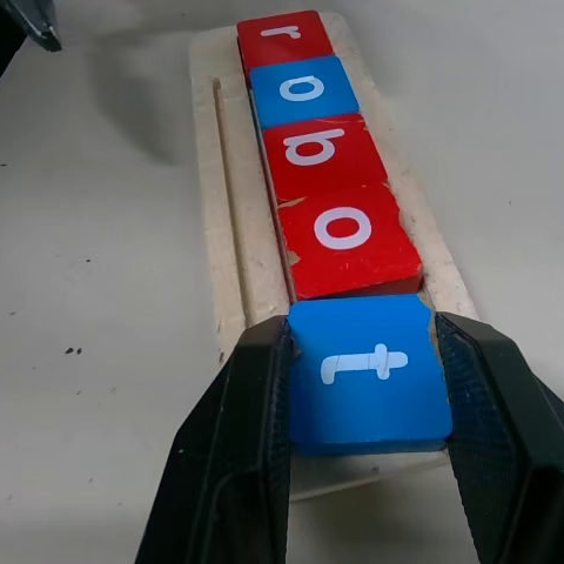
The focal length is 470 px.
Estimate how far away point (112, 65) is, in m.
0.179
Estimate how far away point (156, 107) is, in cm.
16.3
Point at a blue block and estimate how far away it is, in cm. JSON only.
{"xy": [353, 405], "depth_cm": 8.7}
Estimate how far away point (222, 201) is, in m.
0.129
